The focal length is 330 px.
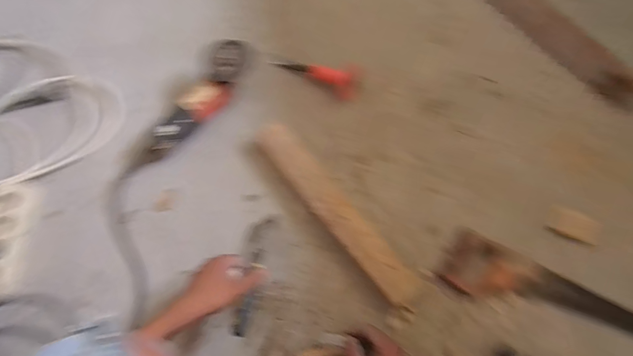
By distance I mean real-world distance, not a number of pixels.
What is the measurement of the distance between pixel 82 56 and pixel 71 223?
1.252 ft

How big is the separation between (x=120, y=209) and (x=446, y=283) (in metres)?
0.623

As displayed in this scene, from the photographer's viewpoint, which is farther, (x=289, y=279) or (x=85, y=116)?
(x=85, y=116)

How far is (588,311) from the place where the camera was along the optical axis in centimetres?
62.7

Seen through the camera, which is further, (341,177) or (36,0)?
(36,0)

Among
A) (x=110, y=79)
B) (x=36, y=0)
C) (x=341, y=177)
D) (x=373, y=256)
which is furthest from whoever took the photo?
(x=36, y=0)

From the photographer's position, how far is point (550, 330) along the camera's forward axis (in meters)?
0.655

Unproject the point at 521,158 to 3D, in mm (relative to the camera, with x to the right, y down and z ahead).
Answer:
(422, -41, 670)

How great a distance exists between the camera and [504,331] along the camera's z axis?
0.541 m

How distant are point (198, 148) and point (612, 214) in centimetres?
86.9

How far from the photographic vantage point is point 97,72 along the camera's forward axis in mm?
710

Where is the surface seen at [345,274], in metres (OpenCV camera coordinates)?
(0.050, 0.167, 0.564)

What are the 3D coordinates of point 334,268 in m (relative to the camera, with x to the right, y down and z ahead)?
(0.031, 0.159, 0.570)

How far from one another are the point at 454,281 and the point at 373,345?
0.211m

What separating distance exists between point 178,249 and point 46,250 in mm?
230

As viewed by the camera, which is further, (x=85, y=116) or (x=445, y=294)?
(x=85, y=116)

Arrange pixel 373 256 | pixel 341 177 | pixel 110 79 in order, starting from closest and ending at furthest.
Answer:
pixel 373 256 < pixel 341 177 < pixel 110 79

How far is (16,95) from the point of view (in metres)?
0.693

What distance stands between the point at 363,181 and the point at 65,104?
64.6cm

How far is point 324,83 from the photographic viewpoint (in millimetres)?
694

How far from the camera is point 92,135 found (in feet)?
2.212

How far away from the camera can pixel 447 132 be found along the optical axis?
70.1 centimetres

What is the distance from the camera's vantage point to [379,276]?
0.551 m
